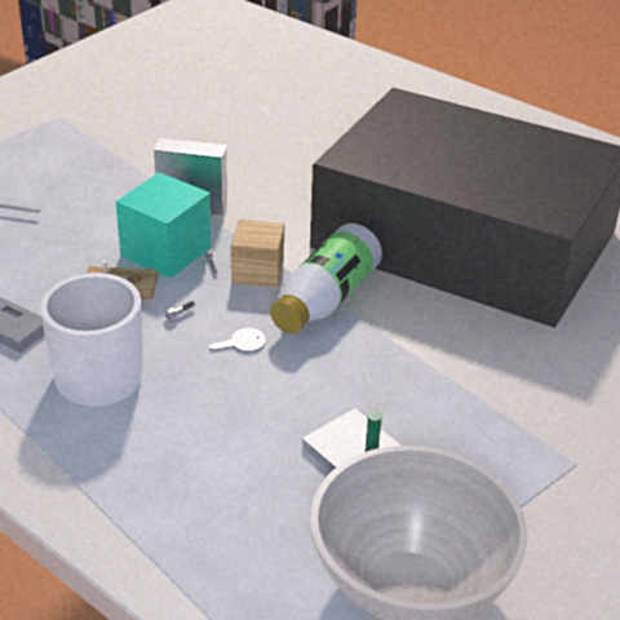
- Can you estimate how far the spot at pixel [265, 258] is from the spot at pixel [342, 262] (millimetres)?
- about 69 millimetres
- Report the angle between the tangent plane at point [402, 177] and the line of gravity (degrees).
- about 90 degrees
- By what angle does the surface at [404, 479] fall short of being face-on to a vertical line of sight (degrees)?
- about 63 degrees
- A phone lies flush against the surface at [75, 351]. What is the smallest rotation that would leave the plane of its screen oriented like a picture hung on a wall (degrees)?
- about 1 degree
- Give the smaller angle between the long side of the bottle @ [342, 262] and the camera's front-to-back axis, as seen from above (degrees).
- about 30 degrees
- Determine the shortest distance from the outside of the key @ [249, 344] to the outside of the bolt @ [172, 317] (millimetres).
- about 44 millimetres
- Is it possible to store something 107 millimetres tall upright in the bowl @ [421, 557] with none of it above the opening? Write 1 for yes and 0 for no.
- 0
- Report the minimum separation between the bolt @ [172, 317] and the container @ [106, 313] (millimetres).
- about 50 millimetres
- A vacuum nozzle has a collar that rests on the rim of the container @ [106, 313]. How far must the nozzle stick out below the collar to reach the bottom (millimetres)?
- about 69 millimetres
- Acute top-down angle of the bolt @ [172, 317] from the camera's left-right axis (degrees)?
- about 42 degrees
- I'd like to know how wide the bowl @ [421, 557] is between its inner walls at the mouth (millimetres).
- about 125 millimetres
